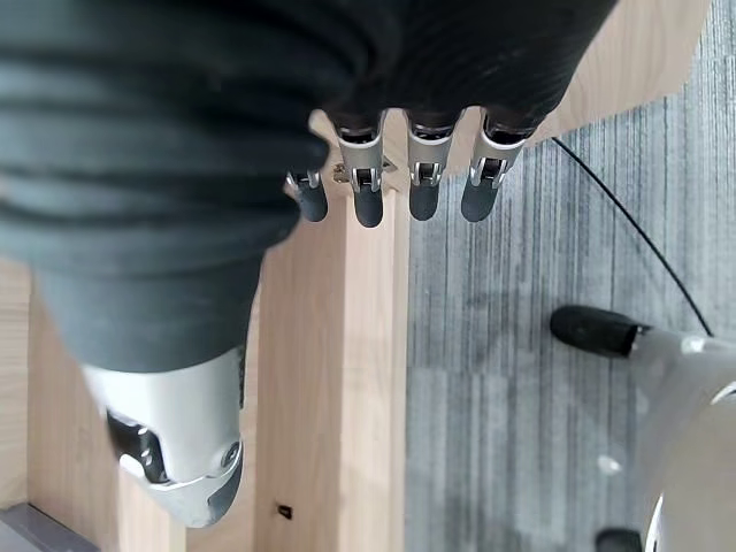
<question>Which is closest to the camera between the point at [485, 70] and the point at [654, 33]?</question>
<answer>The point at [485, 70]</answer>
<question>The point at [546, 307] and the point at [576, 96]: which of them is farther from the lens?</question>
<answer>The point at [546, 307]</answer>
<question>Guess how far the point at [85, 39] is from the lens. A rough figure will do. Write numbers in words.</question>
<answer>Thirty-six millimetres</answer>
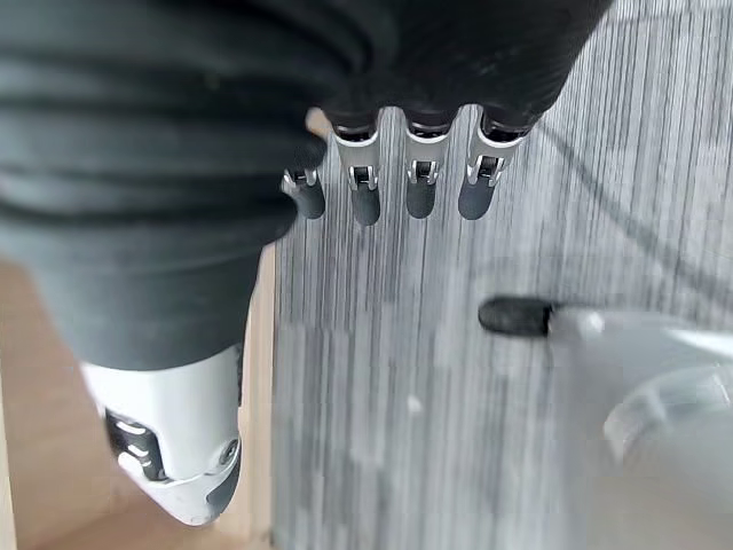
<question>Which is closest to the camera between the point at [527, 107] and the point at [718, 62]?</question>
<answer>The point at [527, 107]</answer>
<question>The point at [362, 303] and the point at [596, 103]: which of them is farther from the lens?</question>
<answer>The point at [362, 303]</answer>
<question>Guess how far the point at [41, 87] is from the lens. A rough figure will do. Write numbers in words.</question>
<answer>Thirty-four millimetres</answer>
